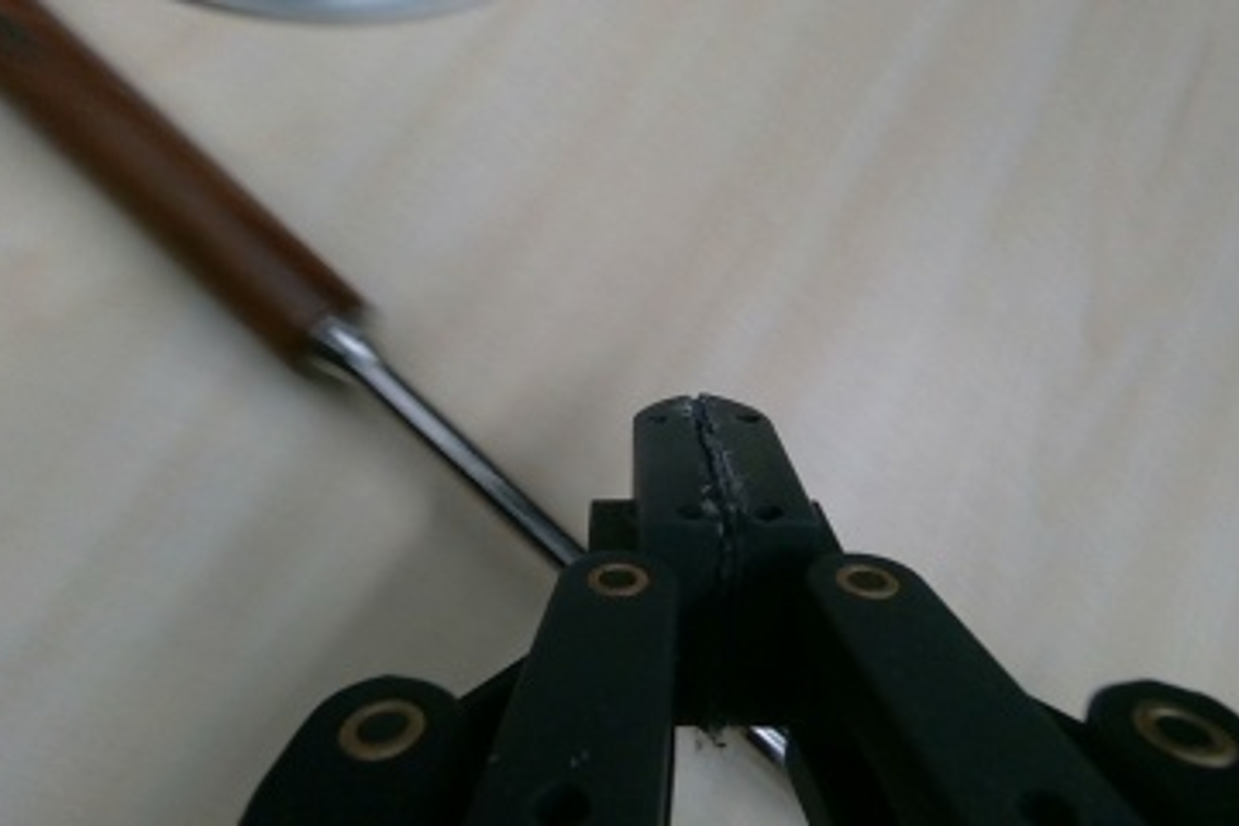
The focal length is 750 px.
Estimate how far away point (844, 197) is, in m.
0.171
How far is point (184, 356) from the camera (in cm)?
13.2
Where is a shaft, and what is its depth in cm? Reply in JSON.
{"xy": [449, 452], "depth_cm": 13.4}
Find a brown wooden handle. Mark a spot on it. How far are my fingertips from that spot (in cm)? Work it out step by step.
Where the fingertips would meet: at (697, 456), depth ≈ 11.2 cm
Brown wooden handle: at (132, 160), depth ≈ 13.4 cm
Forward = object depth - fingertip depth = 13.4 - 11.2 = 2.2 cm
Right of the fingertips ≈ -10.1 cm
Down from the fingertips ≈ -5.2 cm
Straight-line distance = sqrt(forward^2 + right^2 + down^2) = sqrt(2.2^2 + (-10.1)^2 + (-5.2)^2) = 11.6 cm
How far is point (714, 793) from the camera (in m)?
0.115
